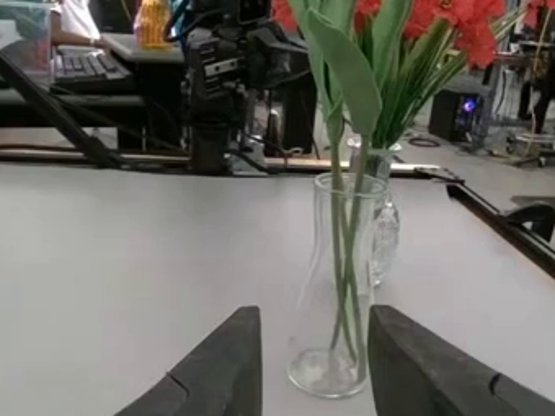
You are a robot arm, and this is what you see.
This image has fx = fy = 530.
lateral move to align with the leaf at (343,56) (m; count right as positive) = 0.026
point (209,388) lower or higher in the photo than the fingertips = lower
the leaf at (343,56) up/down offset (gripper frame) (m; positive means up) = 0.050
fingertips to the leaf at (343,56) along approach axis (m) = 0.170
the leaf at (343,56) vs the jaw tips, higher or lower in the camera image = higher
